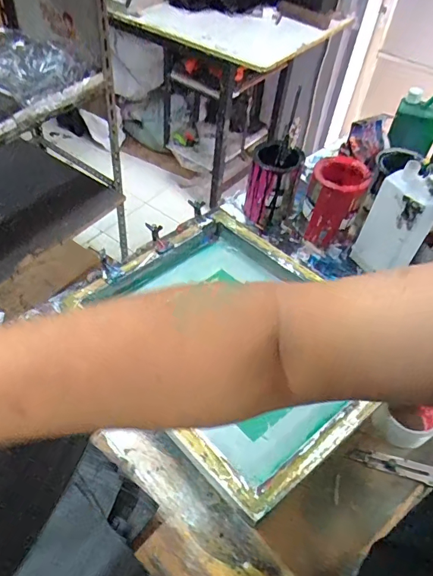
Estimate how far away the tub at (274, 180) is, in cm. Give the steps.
Opposite edges: (282, 142), (260, 229)
Actual size ~ 19.5 cm
Size in the image = sqrt((282 - 260)**2 + (229 - 142)**2) = 90 px
Focal length ~ 430 px
Depth = focal length * actual size / size in the image = 430 * 19.5 / 90 = 93.2 cm
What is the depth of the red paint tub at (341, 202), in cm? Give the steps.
Opposite edges: (351, 157), (308, 242)
Actual size ~ 19.7 cm
Size in the image = sqrt((351 - 308)**2 + (242 - 157)**2) = 95 px
Depth = focal length * actual size / size in the image = 430 * 19.7 / 95 = 89.2 cm
